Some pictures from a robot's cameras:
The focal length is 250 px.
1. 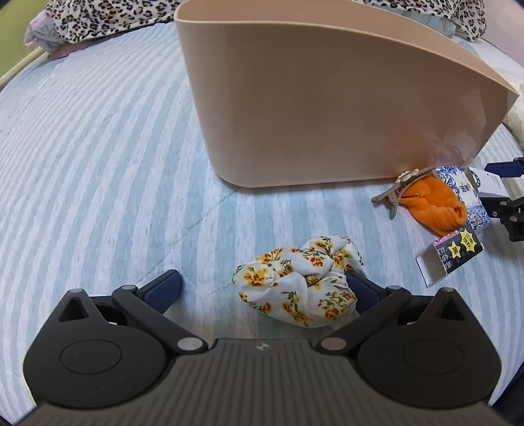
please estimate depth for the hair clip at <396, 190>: From where the picture was taken, the hair clip at <396, 190> is about 16.0 cm away.
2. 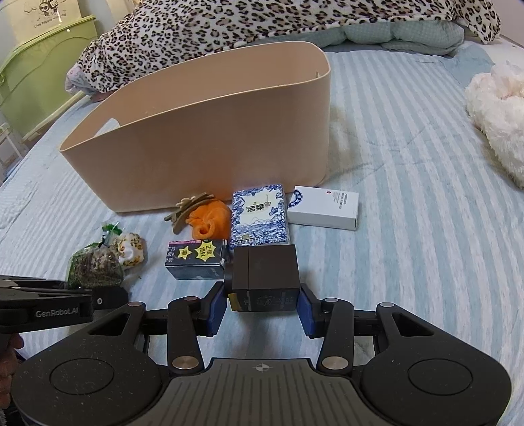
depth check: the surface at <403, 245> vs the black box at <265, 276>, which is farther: Comparing how far the surface at <403, 245> and the black box at <265, 276> are from the camera, the farther is the surface at <403, 245>.
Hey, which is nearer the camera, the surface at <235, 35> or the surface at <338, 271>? Of the surface at <235, 35> and the surface at <338, 271>, the one in front from the camera's view is the surface at <338, 271>.
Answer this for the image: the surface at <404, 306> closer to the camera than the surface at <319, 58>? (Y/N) Y
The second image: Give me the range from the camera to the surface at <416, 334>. The scene depth at the surface at <416, 334> is 6.9 cm.
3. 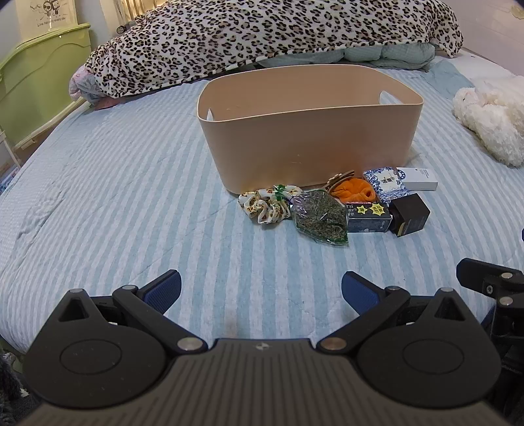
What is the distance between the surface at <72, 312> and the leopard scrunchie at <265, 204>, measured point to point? The Euclidean distance from the surface at <72, 312> to the leopard scrunchie at <265, 204> measures 22.2 cm.
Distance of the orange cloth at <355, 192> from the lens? The orange cloth at <355, 192> appears at a camera distance of 27.9 cm.
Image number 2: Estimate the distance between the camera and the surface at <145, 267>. The scene depth at the surface at <145, 267> is 22.4 cm.
